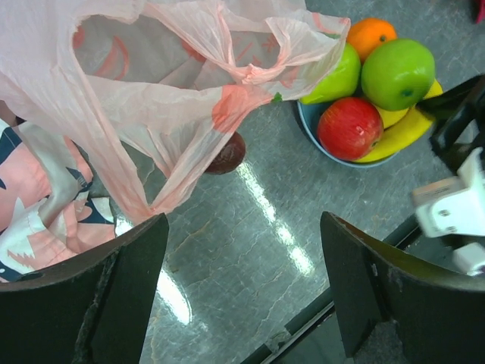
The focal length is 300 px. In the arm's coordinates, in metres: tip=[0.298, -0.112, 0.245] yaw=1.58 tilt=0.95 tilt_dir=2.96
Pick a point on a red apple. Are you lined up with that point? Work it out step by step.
Red apple: pixel (351, 127)
Spot straight below the gripper: (198, 207)
Offset right in the image ≈ 0.173 m
Offset up in the image ≈ 0.096 m
Image right, in the arm's axes = (cos(yaw), sin(yaw)) = (cos(1.58), sin(1.58)) = (-0.009, 1.000)
Image up, in the arm's axes = (-sin(yaw), cos(yaw)) = (-1.000, -0.009)
Move = offset right × image right + offset up × image up = 0.173 × (-0.009, 1.000) + 0.096 × (-1.000, -0.009) = (-0.098, 0.172) m
Goal = tip + move = (0.298, -0.112) + (-0.098, 0.172) = (0.200, 0.060) m
Distance to move = √((-0.098)² + 0.172²) = 0.198 m
Lined up (within 0.02 m)? 0.198 ≥ 0.02, so no
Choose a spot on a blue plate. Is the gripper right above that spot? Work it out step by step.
Blue plate: pixel (311, 113)
Spot straight below the gripper: (198, 207)
Offset right in the image ≈ 0.147 m
Offset up in the image ≈ 0.126 m
Image right, in the arm's axes = (cos(yaw), sin(yaw)) = (cos(1.58), sin(1.58)) = (-0.009, 1.000)
Image up, in the arm's axes = (-sin(yaw), cos(yaw)) = (-1.000, -0.009)
Move = offset right × image right + offset up × image up = 0.147 × (-0.009, 1.000) + 0.126 × (-1.000, -0.009) = (-0.127, 0.146) m
Goal = tip + move = (0.298, -0.112) + (-0.127, 0.146) = (0.171, 0.034) m
Distance to move = √((-0.127)² + 0.146²) = 0.194 m
Lined up (within 0.02 m)? 0.194 ≥ 0.02, so no
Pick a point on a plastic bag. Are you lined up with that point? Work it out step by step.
Plastic bag: pixel (198, 64)
Spot straight below the gripper: (198, 207)
Offset right in the image ≈ -0.004 m
Offset up in the image ≈ 0.177 m
Image right, in the arm's axes = (cos(yaw), sin(yaw)) = (cos(1.58), sin(1.58)) = (-0.009, 1.000)
Image up, in the arm's axes = (-sin(yaw), cos(yaw)) = (-1.000, -0.009)
Move = offset right × image right + offset up × image up = -0.004 × (-0.009, 1.000) + 0.177 × (-1.000, -0.009) = (-0.177, -0.006) m
Goal = tip + move = (0.298, -0.112) + (-0.177, -0.006) = (0.121, -0.118) m
Distance to move = √((-0.177)² + (-0.006)²) = 0.177 m
Lined up (within 0.02 m)? 0.177 ≥ 0.02, so no
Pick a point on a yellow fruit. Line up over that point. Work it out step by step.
Yellow fruit: pixel (414, 124)
Spot straight below the gripper: (198, 207)
Offset right in the image ≈ 0.292 m
Offset up in the image ≈ 0.112 m
Image right, in the arm's axes = (cos(yaw), sin(yaw)) = (cos(1.58), sin(1.58)) = (-0.009, 1.000)
Image up, in the arm's axes = (-sin(yaw), cos(yaw)) = (-1.000, -0.009)
Move = offset right × image right + offset up × image up = 0.292 × (-0.009, 1.000) + 0.112 × (-1.000, -0.009) = (-0.115, 0.291) m
Goal = tip + move = (0.298, -0.112) + (-0.115, 0.291) = (0.183, 0.179) m
Distance to move = √((-0.115)² + 0.291²) = 0.313 m
Lined up before moving (within 0.02 m)? 0.313 ≥ 0.02, so no
